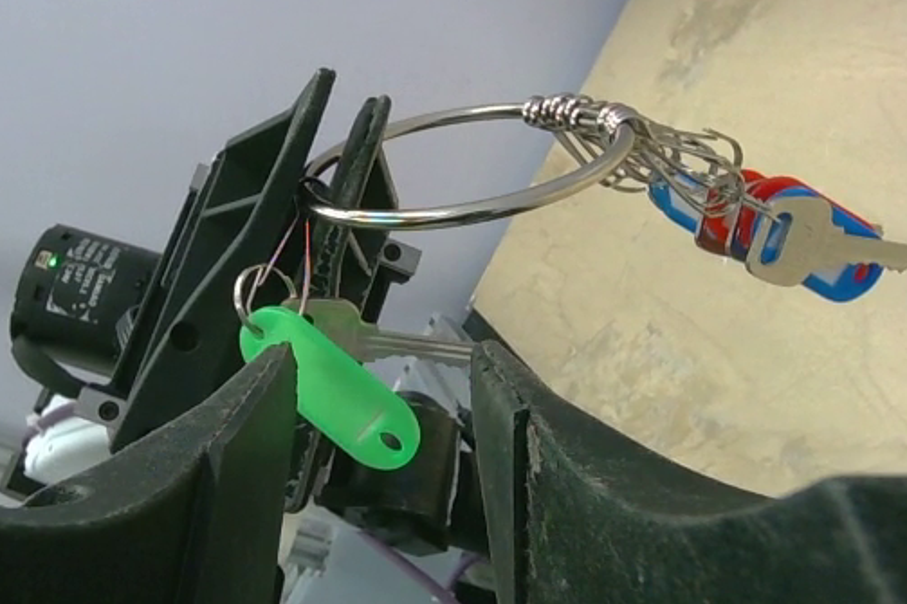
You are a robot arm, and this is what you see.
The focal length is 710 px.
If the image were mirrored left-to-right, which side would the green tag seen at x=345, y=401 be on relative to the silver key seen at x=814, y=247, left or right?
Right.

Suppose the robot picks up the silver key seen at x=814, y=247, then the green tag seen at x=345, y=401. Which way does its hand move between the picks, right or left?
Left.

